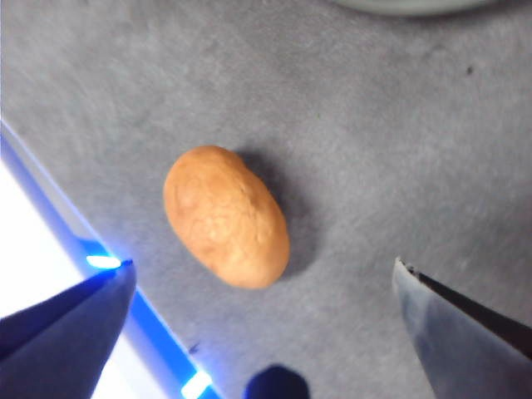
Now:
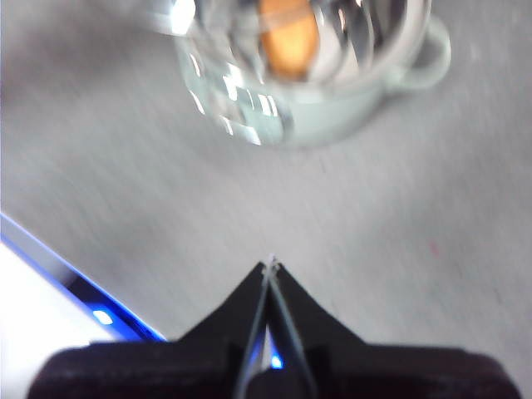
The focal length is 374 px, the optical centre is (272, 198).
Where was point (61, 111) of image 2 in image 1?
out of view
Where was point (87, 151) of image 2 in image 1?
[105, 41]
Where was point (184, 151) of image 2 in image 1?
[233, 44]
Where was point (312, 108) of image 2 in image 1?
out of view
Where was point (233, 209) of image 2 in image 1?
[296, 143]
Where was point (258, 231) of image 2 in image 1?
[333, 183]
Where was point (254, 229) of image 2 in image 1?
[328, 178]
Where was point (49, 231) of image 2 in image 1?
[48, 148]
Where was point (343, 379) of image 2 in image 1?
on the gripper
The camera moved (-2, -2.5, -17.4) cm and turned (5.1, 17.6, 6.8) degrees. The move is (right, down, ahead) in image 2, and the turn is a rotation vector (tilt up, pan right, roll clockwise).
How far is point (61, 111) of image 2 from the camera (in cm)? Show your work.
Match in image 1: out of view, so can't triangulate
Estimated depth ≈ 43.1 cm
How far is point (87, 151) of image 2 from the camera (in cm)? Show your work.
Match in image 1: (105, 41)
Lens distortion: small
With the camera's turn undone = (105, 41) rotated by (-5.1, -17.6, -6.8) degrees = (-72, 81)
Disparity in x = -72 − 87 = -159 px
Pixels from centre = -72 − 272 = -344 px
Depth = (focal length × move right − pixels from centre × move ahead) / disparity = (374 × (-2) − (-344) × (-17.4)) / (-159) = (-748 − 5985.6) / (-159) = -6733.6 / (-159) = 42.3 cm
